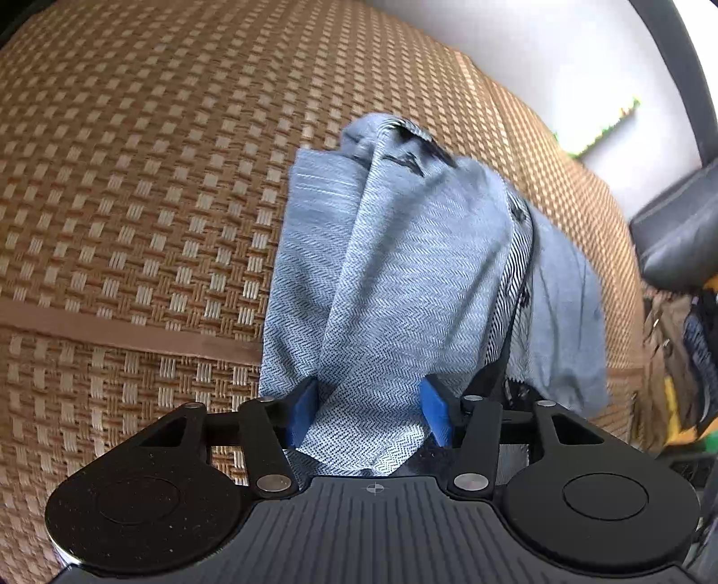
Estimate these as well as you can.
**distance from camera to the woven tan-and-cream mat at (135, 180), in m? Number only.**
0.165

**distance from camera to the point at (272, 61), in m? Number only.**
0.229

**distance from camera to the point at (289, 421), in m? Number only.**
0.096

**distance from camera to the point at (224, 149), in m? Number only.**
0.199

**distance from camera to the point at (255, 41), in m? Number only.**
0.223

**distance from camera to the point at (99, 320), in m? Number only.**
0.146

